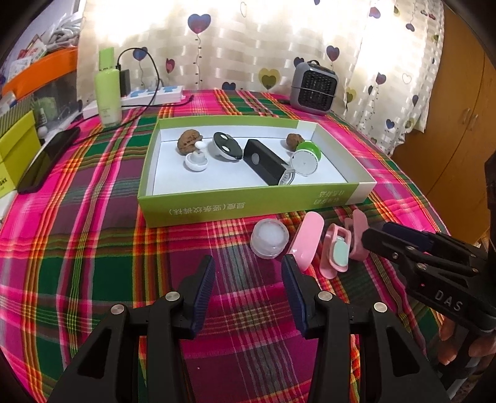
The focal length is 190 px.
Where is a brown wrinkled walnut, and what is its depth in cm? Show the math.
Pixel: (189, 139)
Edge pixels: (181, 155), (195, 129)
Size in pixels = √((195 - 181)² + (155 - 129)²) = 30 px
Actual size ≈ 3.3 cm
Distance from the camera = focal length · actual size / size in pixels = 190 · 3.3 / 30 = 20.9 cm
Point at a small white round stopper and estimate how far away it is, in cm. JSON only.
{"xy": [195, 161], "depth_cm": 18.8}
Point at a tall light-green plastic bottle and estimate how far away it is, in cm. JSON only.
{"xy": [108, 93], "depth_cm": 21.3}
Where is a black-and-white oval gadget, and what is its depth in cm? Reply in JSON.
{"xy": [225, 146], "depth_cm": 20.7}
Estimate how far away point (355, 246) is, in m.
0.140
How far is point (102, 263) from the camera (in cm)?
11.4
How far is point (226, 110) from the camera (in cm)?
34.1
